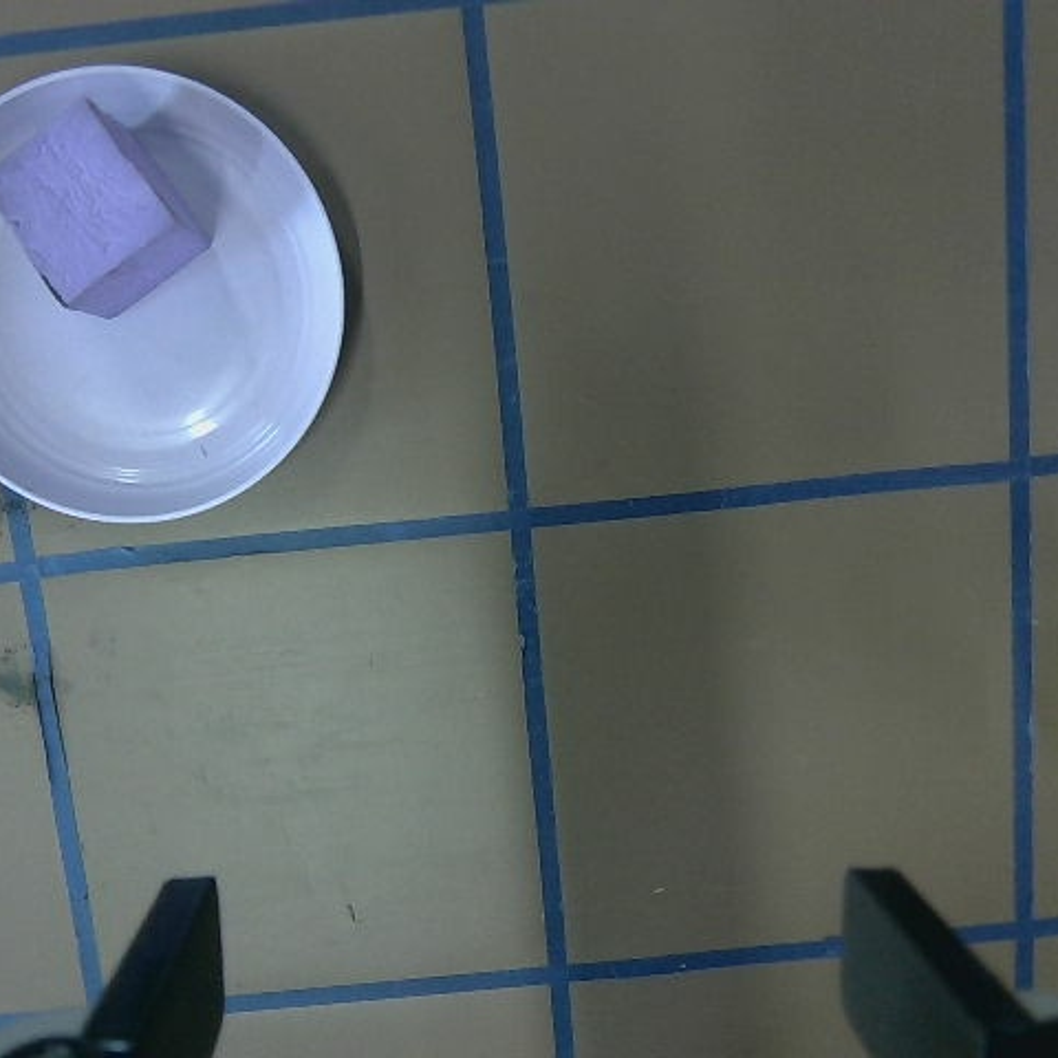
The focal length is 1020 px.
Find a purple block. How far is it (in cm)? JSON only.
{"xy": [98, 214], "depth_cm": 41.1}
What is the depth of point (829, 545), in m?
0.494
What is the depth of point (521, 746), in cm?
51.0
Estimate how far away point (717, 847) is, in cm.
51.7
